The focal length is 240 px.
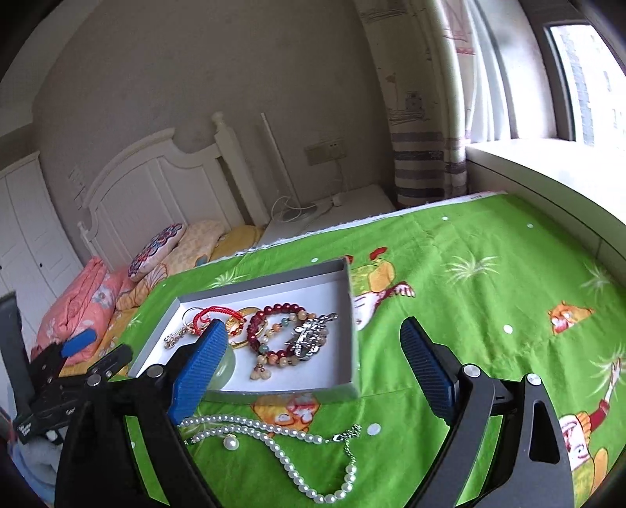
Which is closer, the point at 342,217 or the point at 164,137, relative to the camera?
the point at 342,217

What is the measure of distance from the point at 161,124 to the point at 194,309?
43.24 inches

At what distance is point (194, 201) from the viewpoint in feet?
3.543

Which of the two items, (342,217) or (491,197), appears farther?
(342,217)

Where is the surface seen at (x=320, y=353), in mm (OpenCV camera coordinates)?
(5, 92, 220)

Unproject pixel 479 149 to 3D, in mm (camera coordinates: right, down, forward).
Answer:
(373, -247, 410)

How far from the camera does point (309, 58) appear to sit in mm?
747

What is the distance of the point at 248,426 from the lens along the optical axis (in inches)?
6.73

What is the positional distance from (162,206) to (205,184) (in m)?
0.313

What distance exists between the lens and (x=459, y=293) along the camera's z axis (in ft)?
0.717

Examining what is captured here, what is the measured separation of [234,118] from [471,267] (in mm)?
1062

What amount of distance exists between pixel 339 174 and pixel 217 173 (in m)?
0.558

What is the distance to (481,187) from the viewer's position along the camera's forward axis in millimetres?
443

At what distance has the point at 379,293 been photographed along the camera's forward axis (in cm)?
26.6

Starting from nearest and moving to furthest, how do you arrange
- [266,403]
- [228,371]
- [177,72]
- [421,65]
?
[266,403] → [228,371] → [421,65] → [177,72]

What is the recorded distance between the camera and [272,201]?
110.0 centimetres

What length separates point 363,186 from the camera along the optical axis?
1.046 meters
